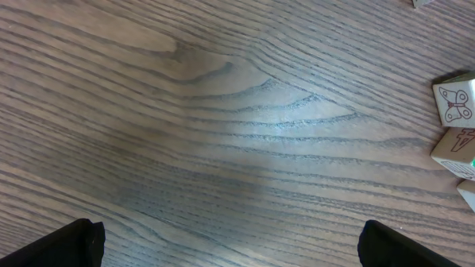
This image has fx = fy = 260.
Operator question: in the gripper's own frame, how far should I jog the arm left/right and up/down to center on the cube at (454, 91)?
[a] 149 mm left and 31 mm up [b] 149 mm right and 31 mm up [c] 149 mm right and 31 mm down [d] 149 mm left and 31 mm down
b

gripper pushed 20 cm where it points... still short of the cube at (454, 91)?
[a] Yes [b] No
b

